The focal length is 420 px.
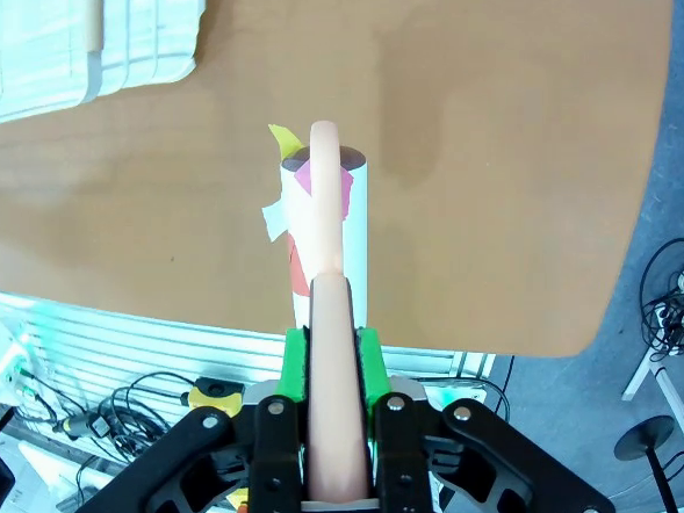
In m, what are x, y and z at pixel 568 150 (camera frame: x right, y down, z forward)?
(0.194, -0.091, 0.320)

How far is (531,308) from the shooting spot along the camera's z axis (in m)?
0.392

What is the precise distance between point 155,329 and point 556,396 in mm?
1585

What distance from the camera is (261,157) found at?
1.193 feet

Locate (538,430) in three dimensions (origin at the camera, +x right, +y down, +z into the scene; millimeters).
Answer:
(881, 774, 1651)

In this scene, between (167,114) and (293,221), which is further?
(167,114)

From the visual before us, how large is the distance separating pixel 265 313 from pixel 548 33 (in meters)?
0.380

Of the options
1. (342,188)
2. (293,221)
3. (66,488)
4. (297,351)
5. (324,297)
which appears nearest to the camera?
(297,351)

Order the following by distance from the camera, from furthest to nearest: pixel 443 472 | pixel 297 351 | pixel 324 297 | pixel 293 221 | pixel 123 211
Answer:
pixel 123 211 → pixel 293 221 → pixel 324 297 → pixel 297 351 → pixel 443 472

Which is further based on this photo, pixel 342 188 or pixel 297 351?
pixel 342 188

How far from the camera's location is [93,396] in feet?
2.314

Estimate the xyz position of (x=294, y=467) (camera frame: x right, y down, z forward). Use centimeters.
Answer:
(-1.1, 5.1, 9.3)

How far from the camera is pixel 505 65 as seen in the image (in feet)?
0.982

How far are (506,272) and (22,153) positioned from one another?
553mm

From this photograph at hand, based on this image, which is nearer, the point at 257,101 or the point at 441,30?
the point at 441,30

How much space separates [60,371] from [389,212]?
0.728 meters

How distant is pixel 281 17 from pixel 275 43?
0.022m

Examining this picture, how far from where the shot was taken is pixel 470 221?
1.190 ft

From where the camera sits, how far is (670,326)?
49.94 inches

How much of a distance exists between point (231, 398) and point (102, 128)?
0.420 metres

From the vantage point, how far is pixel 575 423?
1.610m

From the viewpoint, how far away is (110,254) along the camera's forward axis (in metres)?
0.436

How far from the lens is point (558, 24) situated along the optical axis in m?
0.276
